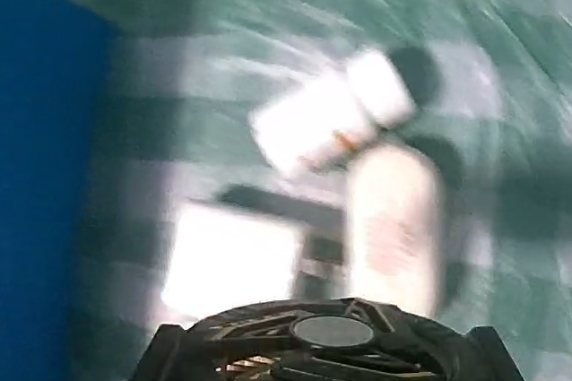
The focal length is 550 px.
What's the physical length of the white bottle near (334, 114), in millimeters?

about 60 mm

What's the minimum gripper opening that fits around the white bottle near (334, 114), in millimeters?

about 33 mm

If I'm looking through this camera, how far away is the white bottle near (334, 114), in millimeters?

about 207 mm

